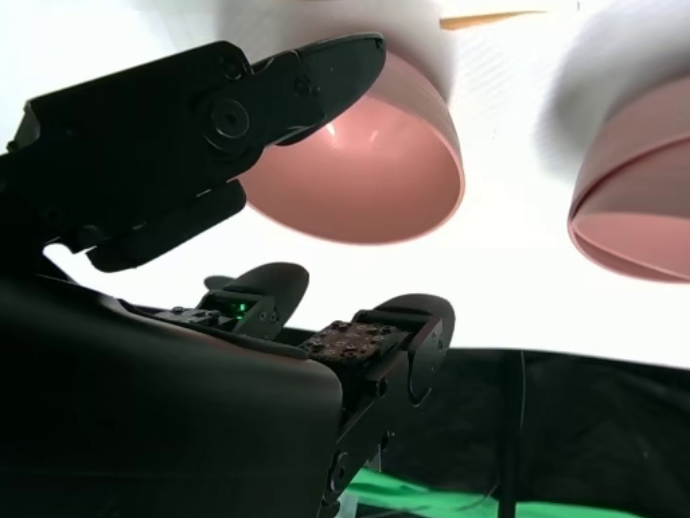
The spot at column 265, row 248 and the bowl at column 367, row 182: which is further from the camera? the spot at column 265, row 248
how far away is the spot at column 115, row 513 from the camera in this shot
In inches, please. 2.4 inches
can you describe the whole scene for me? a black robotic gripper reaches in from the left over a bright white surface, with one of its fingers overlapping a pink bowl. more pink bowls sit at the right edge, looking like one is nested in another. along the bottom there's dark material with some bright green showing below it.
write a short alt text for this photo black robot gripper beside pink bowls on a white surface.
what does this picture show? it shows a robot's black gripper fingers close to some pink bowls on a white tabletop.
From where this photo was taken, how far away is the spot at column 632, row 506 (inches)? 26.0 inches
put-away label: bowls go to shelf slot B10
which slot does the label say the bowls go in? shelf slot B10
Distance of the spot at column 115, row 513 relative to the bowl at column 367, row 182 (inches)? 10.4 inches
